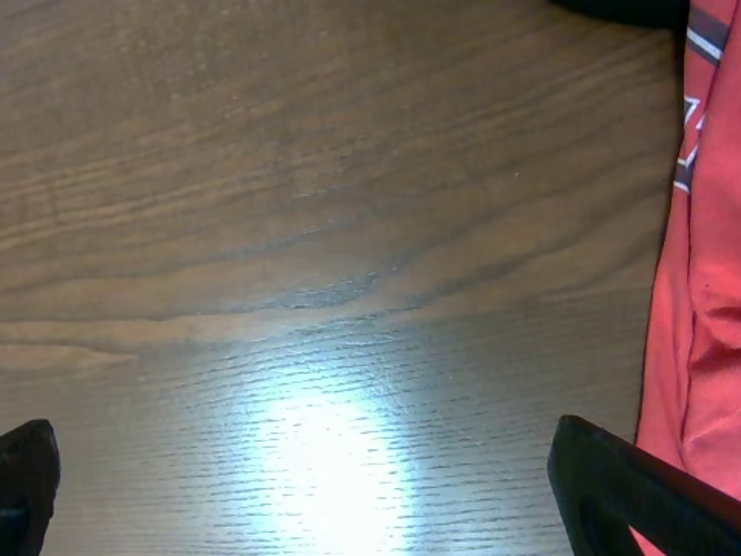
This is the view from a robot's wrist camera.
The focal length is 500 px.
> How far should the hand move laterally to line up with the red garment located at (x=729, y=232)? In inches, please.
6.8 inches to the right
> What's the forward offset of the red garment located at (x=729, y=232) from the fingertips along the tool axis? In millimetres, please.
119 millimetres
